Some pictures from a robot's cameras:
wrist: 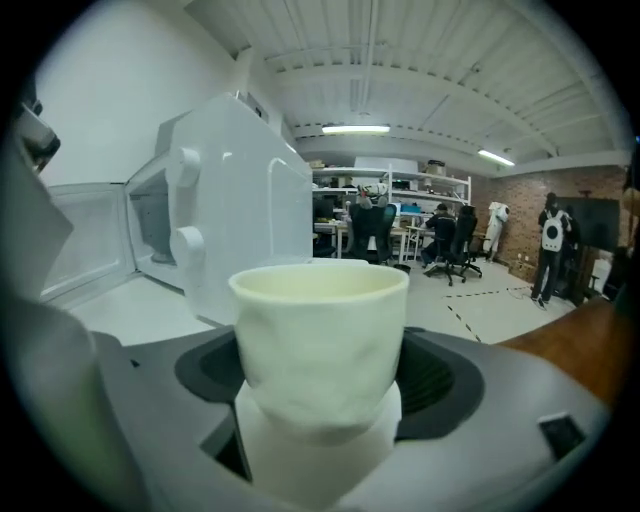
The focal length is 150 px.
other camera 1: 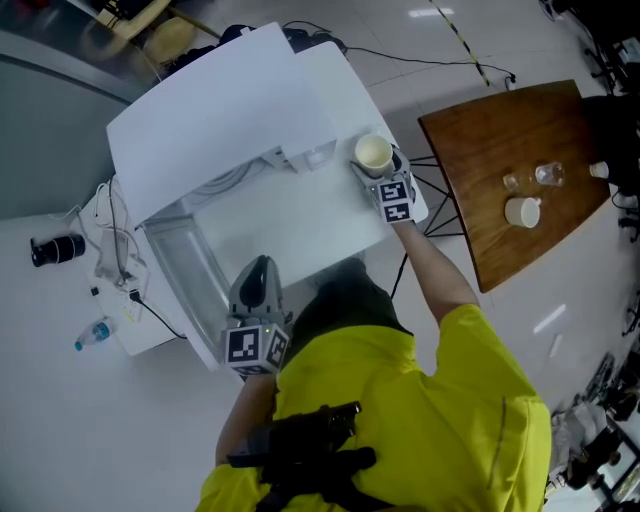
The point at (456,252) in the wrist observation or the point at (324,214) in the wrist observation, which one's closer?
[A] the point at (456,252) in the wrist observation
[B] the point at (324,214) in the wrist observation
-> [A] the point at (456,252) in the wrist observation
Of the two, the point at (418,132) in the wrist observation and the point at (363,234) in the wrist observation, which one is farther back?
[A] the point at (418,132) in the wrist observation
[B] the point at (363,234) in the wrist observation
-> [A] the point at (418,132) in the wrist observation
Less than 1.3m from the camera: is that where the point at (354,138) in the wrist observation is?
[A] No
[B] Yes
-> [A] No
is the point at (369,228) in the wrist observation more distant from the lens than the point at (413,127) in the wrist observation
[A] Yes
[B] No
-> [B] No
